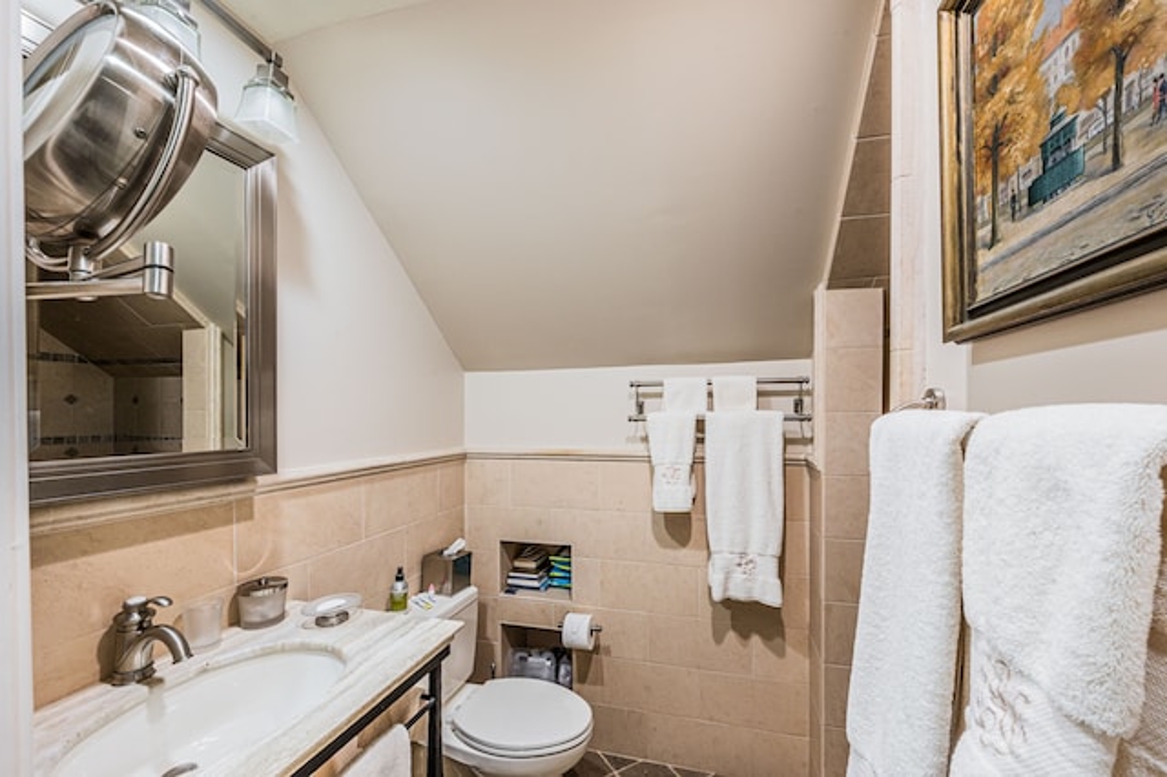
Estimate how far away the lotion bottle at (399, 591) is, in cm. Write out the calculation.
Endpoints: (401, 566), (396, 611)
Actual span: about 15.5 cm
Apparent span = sqrt((401 - 396)^2 + (611 - 566)^2) = 45 px
Focal length: about 530 px
Distance = focal length * actual span / apparent span = 530 * 15.5 / 45 = 182.6 cm
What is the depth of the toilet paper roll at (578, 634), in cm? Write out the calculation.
Endpoints: (579, 612), (579, 650)
Actual span: about 15.7 cm
Apparent span = 650 - 612 = 38 px
Distance = focal length * actual span / apparent span = 530 * 15.7 / 38 = 219.0 cm
